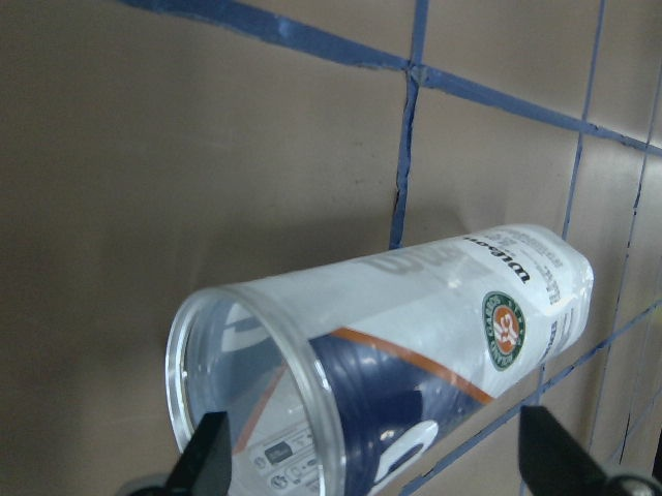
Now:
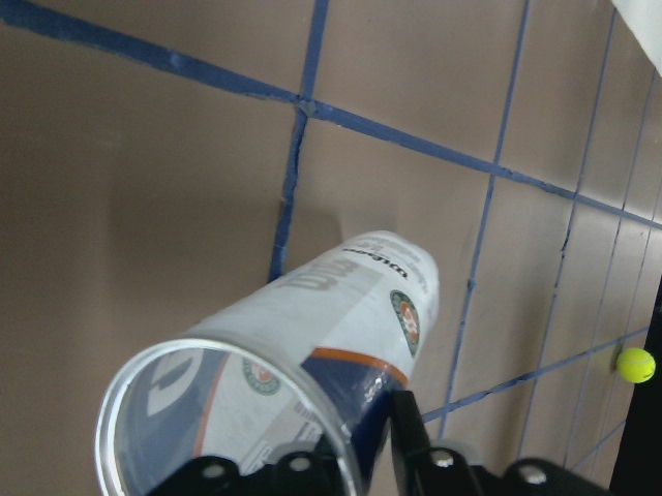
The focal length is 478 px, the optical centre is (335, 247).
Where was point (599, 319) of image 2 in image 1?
[660, 273]
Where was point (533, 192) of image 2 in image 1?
[613, 147]
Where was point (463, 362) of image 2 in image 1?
hidden
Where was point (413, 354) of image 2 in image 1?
moved
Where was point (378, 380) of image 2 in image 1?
moved
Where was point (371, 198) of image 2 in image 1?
[477, 176]
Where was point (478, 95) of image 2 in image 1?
[570, 42]
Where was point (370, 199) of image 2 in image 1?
[476, 177]
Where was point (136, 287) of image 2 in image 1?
hidden
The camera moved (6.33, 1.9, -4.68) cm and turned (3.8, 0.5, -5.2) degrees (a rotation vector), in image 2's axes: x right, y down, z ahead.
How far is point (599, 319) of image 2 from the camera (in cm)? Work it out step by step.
Same point in image 1: (660, 273)
Lens distortion: small
Without the rotation = (660, 273) rotated by (-3.8, -0.5, 5.2) degrees = (651, 334)
Parallax in x = 651 - 599 = 52 px
Pixels from centre = 651 - 335 = 316 px
Depth = (focal length × move right - pixels from centre × move ahead) / parallax = (478 × 6.33 - 316 × (-4.68)) / 52 = (3025.74 - (-1478.88)) / 52 = 4504.62 / 52 = 86.6 cm
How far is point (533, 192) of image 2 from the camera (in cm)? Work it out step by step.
Same point in image 1: (613, 147)
Lens distortion: small
Without the rotation = (613, 147) rotated by (-3.8, -0.5, 5.2) degrees = (611, 205)
Parallax in x = 611 - 533 = 78 px
Pixels from centre = 611 - 335 = 276 px
Depth = (focal length × move right - pixels from centre × move ahead) / parallax = (478 × 6.33 - 276 × (-4.68)) / 78 = (3025.74 - (-1291.68)) / 78 = 4317.42 / 78 = 55.4 cm
